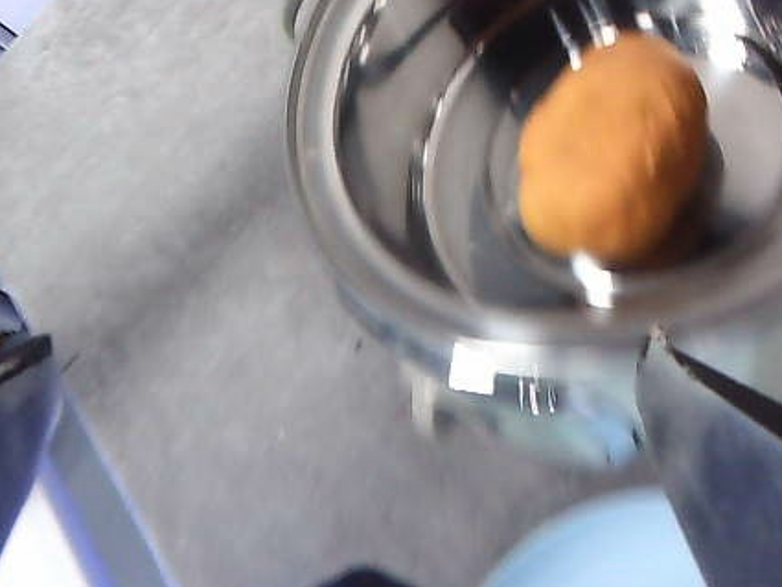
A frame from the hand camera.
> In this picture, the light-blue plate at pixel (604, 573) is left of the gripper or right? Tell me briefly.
That's right.
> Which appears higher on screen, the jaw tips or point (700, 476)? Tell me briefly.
The jaw tips are higher in the shot.
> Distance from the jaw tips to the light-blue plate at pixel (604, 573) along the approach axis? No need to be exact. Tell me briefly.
13 cm forward.
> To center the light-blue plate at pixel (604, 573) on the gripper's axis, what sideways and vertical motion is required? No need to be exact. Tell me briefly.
It's 10 cm right and 18 cm down.
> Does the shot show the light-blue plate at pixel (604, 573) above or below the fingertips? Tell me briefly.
In the shot, the light-blue plate at pixel (604, 573) is below the fingertips.
